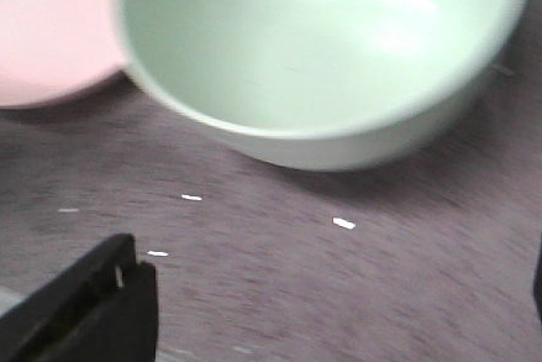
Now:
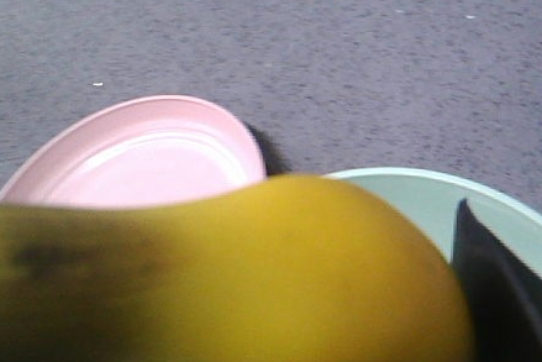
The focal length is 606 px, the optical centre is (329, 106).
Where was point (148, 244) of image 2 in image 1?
out of view
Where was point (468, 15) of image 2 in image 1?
out of view
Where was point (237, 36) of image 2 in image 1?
out of view
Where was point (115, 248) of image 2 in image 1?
out of view
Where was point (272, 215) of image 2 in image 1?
out of view
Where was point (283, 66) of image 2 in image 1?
out of view
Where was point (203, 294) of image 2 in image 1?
out of view
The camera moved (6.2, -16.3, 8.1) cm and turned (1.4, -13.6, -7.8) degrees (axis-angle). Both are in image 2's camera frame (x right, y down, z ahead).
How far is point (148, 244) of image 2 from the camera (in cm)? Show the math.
Match in image 1: out of view, so can't triangulate
Depth by eye ≈ 6.3 cm
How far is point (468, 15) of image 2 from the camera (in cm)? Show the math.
Match in image 1: out of view, so can't triangulate
Depth by eye ≈ 43.3 cm
